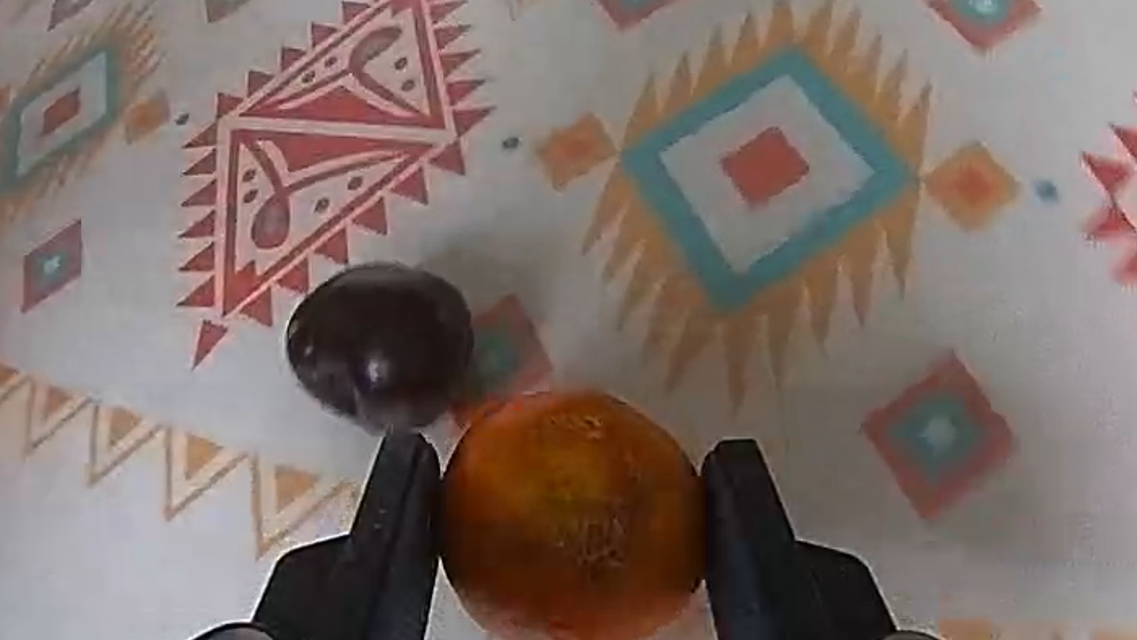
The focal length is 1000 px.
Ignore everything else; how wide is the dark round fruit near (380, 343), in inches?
1.1

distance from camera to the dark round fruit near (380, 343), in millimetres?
140

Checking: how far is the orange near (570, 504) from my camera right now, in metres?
0.106

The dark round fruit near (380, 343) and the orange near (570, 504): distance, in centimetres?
4.5

